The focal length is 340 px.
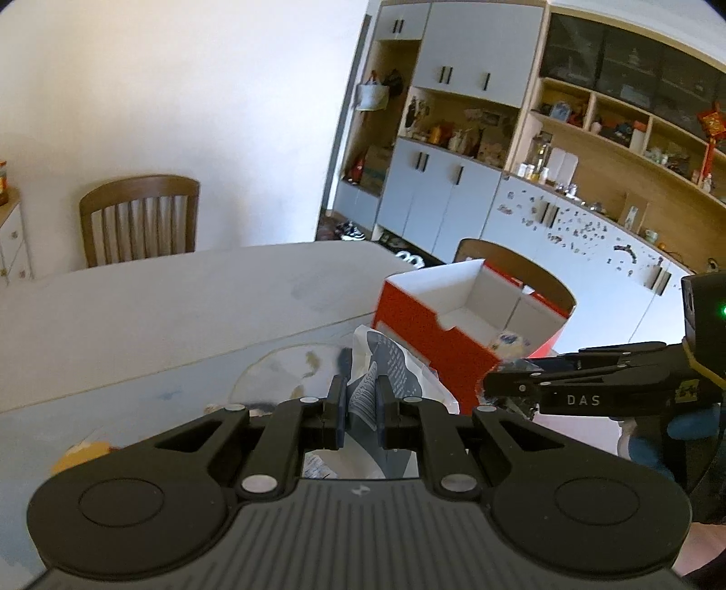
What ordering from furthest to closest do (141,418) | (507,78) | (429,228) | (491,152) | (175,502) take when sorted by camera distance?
1. (429,228)
2. (491,152)
3. (507,78)
4. (141,418)
5. (175,502)

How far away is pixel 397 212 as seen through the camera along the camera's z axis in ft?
9.022

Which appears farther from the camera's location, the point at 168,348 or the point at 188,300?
the point at 188,300

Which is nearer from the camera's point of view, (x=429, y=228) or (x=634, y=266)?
(x=634, y=266)

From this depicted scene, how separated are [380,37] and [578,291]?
2.713 meters

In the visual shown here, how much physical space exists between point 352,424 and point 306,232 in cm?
151.4

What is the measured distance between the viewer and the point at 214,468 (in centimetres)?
6.4

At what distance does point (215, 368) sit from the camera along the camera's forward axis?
39.4cm

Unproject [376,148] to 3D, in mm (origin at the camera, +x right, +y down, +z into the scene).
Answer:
(142, -1364, 2791)

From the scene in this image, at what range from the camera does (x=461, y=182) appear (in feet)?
7.361

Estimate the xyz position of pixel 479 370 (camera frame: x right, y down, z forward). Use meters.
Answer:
(0.138, 0.079, 0.372)

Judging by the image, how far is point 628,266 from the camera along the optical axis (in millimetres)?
1498

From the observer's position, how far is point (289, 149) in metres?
1.282

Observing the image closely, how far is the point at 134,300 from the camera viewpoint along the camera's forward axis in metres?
0.454

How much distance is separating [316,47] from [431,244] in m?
1.751

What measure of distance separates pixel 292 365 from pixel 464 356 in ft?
0.713

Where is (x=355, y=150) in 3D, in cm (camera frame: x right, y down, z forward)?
(-4.2, -147.9, 307.9)

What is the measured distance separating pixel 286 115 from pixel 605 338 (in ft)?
6.860

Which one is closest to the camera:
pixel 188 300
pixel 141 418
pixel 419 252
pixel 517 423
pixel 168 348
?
pixel 517 423

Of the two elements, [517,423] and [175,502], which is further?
[517,423]

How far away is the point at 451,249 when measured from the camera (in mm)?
2441

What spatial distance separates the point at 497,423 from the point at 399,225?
9.143 ft

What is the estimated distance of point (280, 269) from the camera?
25.44 inches
